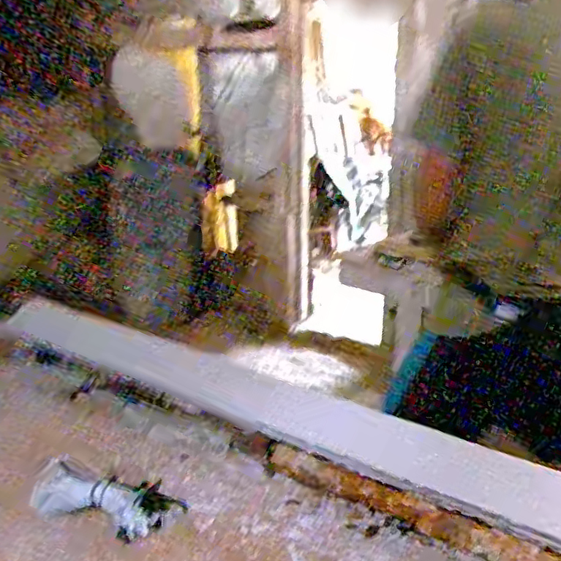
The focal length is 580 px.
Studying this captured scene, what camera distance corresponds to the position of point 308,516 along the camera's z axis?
647mm

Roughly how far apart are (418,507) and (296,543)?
136 millimetres

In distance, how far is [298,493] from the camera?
0.677m

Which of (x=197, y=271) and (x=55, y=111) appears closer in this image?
(x=55, y=111)

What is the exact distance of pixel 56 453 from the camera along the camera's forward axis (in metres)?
0.624

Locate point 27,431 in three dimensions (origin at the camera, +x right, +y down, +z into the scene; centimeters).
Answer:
(-24.6, 15.1, 60.5)

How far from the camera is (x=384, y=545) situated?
1.956ft

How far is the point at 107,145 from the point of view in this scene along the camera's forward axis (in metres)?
0.461

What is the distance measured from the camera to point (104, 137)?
450 millimetres

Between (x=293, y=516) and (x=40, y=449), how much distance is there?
0.274 metres

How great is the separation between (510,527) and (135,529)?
0.381 metres

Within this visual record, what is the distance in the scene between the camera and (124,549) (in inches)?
22.88

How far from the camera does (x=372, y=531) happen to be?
2.023 feet

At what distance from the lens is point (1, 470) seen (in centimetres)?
57.7

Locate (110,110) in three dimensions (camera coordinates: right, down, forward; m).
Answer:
(-0.117, -0.119, 0.437)

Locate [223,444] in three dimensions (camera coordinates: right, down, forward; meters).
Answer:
(-0.070, 0.211, 0.746)

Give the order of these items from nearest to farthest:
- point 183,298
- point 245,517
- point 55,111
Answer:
point 55,111 → point 245,517 → point 183,298

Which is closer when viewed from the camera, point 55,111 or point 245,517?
point 55,111

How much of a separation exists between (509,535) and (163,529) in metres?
0.358

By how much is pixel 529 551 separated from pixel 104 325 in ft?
1.654

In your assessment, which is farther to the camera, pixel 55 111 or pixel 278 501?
pixel 278 501

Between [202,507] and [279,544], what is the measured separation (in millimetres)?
96

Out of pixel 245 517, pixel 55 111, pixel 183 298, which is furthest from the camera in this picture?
pixel 183 298
